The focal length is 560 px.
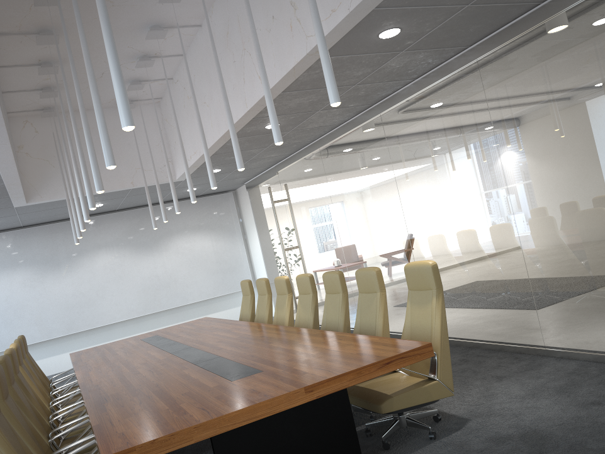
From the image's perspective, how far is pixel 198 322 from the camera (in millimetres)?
9301

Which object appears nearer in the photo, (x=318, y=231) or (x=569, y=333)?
(x=569, y=333)

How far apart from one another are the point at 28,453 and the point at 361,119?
20.5 feet

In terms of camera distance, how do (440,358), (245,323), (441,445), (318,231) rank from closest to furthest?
(441,445), (440,358), (245,323), (318,231)

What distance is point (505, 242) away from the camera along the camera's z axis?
6343 millimetres

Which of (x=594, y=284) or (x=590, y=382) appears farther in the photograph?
(x=594, y=284)

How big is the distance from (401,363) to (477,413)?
148 cm

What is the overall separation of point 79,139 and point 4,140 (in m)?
0.72

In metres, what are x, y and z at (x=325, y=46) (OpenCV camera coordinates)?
(0.15, -1.17, 3.63)

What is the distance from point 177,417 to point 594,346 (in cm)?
420

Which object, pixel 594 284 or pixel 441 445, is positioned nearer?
pixel 441 445

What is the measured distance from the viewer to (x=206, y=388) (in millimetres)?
4170

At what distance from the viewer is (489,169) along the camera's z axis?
250 inches

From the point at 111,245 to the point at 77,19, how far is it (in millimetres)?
9408

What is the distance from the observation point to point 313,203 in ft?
34.2

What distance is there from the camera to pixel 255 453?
3606 millimetres

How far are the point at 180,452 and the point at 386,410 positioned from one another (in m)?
2.43

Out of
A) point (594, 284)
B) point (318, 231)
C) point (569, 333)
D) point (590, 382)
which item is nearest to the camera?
point (590, 382)

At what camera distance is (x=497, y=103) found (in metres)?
6.07

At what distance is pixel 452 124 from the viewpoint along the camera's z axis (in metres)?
6.74

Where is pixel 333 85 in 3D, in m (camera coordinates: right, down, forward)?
(0.20, -0.92, 3.62)

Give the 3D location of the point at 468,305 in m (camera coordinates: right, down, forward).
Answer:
(2.11, 1.00, 7.11)

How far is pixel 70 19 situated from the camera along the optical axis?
6.61 meters
